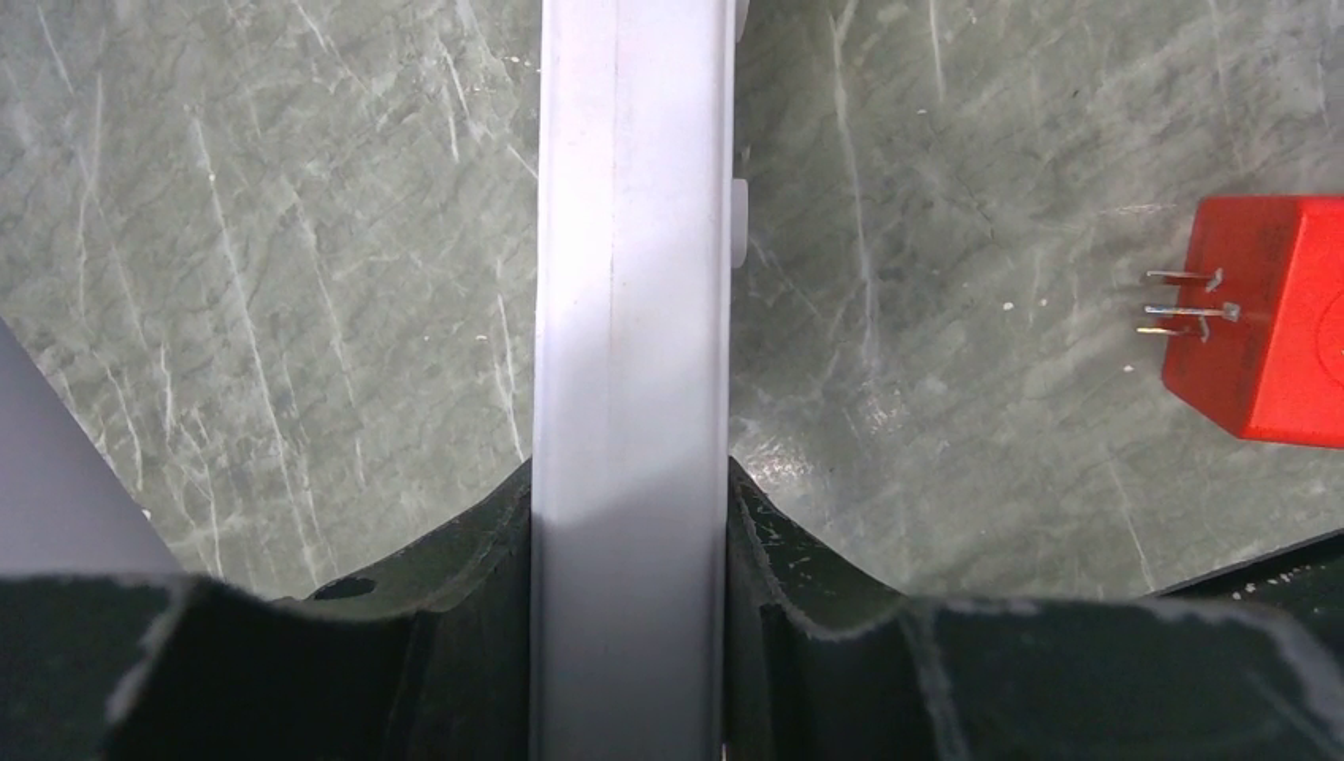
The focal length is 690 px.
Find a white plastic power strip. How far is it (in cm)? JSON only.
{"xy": [636, 237], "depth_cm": 9.9}
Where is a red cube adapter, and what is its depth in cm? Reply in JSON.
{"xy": [1252, 324], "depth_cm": 16.9}
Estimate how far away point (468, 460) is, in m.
0.270
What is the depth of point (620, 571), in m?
0.100
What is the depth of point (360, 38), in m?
0.234
